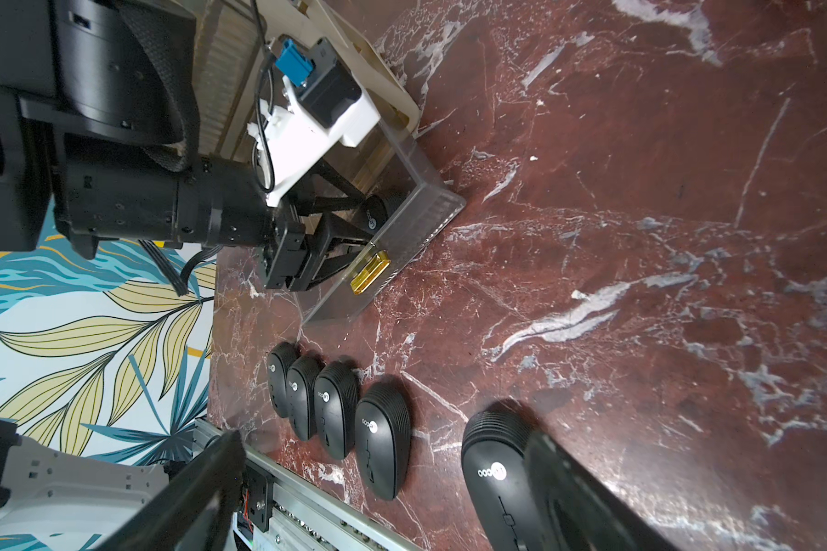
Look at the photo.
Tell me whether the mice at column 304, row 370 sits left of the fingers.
Yes

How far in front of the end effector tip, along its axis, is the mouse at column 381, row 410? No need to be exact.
About 14 cm

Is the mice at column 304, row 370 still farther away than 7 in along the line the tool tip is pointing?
Yes

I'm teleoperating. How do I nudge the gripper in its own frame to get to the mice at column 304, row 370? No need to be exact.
Left 10 cm, down 19 cm and forward 23 cm

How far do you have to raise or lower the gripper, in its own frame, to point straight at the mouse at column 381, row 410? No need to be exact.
Down 15 cm

